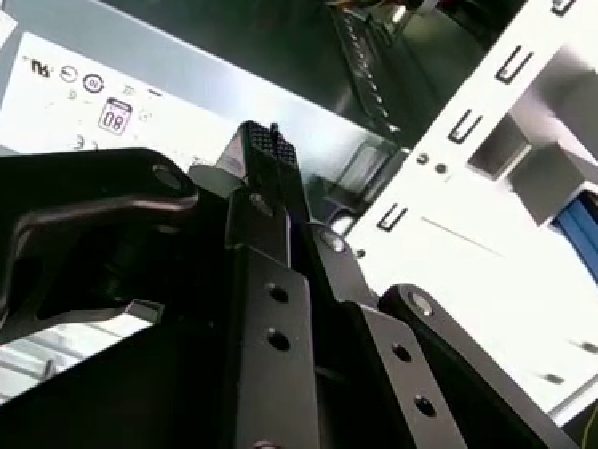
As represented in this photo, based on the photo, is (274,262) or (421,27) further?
(421,27)

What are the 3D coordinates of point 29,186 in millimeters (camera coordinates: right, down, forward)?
(-40, -6, 90)

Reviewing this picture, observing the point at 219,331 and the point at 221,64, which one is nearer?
the point at 219,331

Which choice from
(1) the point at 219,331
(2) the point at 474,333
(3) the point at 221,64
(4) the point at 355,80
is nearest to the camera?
(1) the point at 219,331

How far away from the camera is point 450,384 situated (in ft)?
0.362

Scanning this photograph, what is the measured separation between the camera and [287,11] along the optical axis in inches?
10.79

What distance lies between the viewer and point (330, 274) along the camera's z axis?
116 millimetres

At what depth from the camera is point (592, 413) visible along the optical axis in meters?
1.826

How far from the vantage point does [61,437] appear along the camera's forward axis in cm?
6.5

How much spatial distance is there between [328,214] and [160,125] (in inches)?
2.50

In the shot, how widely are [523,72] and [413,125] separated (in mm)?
51

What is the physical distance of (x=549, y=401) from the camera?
1.788ft

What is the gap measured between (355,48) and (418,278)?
222 millimetres

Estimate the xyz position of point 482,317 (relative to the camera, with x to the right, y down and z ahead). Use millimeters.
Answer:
(134, 68, 488)

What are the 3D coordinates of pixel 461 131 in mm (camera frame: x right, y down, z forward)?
(48, -28, 196)

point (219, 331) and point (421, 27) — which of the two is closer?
point (219, 331)

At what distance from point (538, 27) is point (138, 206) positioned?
130 millimetres

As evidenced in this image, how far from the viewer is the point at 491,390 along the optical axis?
10.6cm

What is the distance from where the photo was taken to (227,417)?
0.068 meters

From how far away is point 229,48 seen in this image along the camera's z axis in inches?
8.07

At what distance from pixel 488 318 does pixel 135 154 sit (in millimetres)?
420

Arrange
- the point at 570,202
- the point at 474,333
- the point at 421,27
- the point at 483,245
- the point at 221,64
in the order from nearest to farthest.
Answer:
the point at 221,64 < the point at 421,27 < the point at 570,202 < the point at 483,245 < the point at 474,333

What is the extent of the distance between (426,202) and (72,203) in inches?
5.54
